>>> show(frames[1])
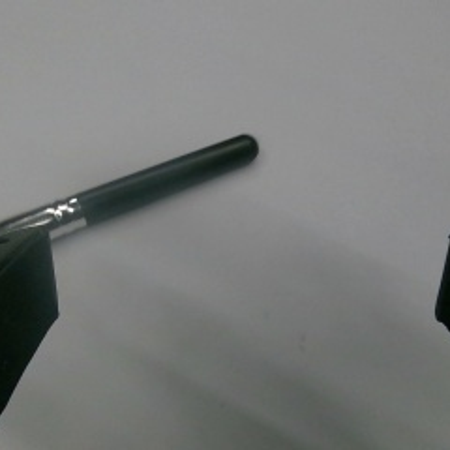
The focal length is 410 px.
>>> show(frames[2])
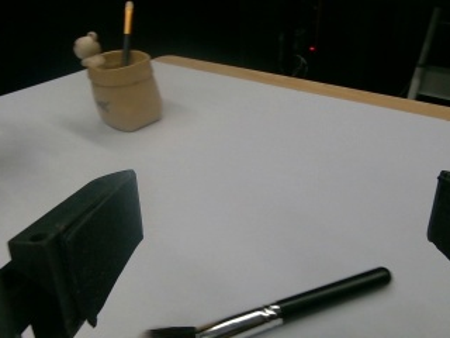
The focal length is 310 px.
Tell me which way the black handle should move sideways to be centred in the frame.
left
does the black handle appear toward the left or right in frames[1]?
left
